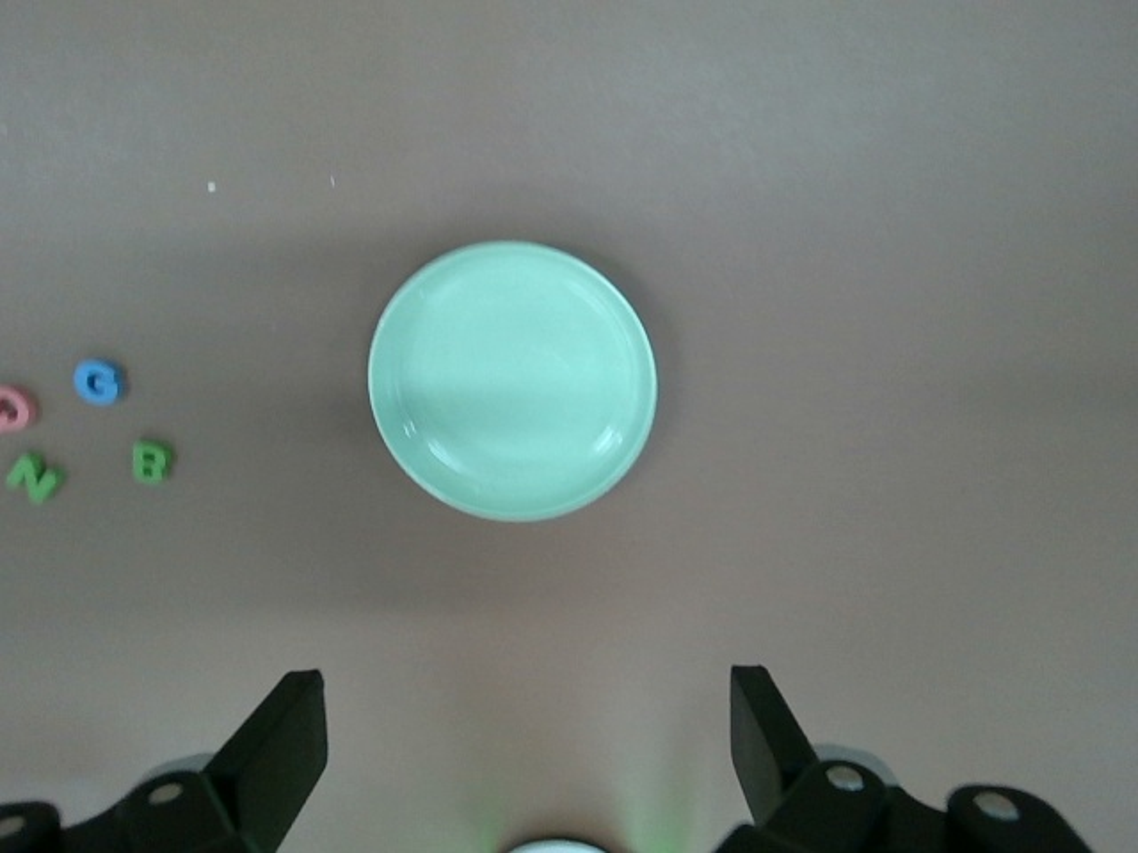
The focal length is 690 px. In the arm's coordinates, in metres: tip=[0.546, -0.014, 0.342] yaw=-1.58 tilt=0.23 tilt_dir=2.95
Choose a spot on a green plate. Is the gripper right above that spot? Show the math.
Green plate: at (511, 368)
Going straight down, the gripper lands at: (571, 352)
Gap right in the picture: about -0.043 m
Gap up in the picture: about -0.012 m
Picture right, in the arm's axes = (cos(yaw), sin(yaw)) = (cos(-1.58), sin(-1.58)) = (-0.009, -1.000)
Picture up, in the arm's axes = (-sin(yaw), cos(yaw)) = (1.000, -0.009)
Move = gap right * picture right + gap up * picture up = -0.043 * (-0.009, -1.000) + (-0.012) * (1.000, -0.009) = (-0.012, 0.043) m
New position = tip + move = (0.546, -0.014) + (-0.012, 0.043) = (0.534, 0.029) m
Length of the move = sqrt((-0.012)^2 + 0.043^2) = 0.045 m
Lined up (within 0.02 m)? 0.045 >= 0.02, so no
